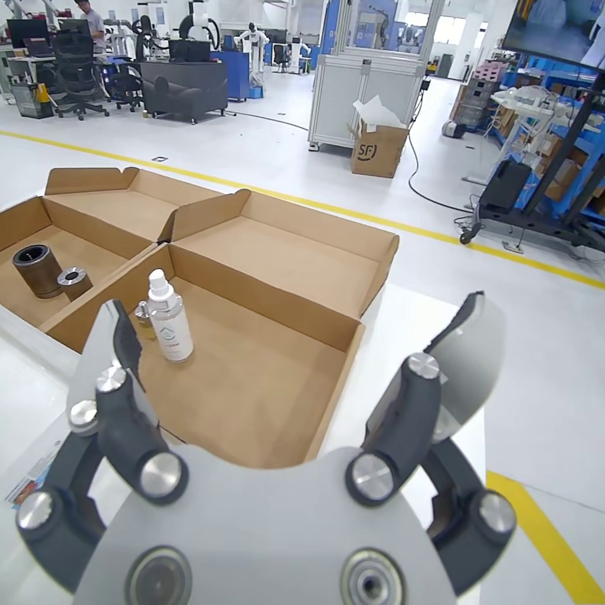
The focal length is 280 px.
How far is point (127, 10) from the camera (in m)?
4.16
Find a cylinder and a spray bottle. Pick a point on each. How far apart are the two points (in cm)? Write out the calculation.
Cylinder: pixel (35, 271), depth ≈ 40.2 cm
Spray bottle: pixel (169, 324), depth ≈ 32.4 cm
Gap in the image plane ≈ 24.0 cm
Depth gap = 40.2 - 32.4 = 7.8 cm
Total distance = √(gap in the image plane² + depth gap²) = √(24.0² + 7.8²) = 25.2 cm
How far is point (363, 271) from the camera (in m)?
0.48
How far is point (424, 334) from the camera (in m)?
0.44
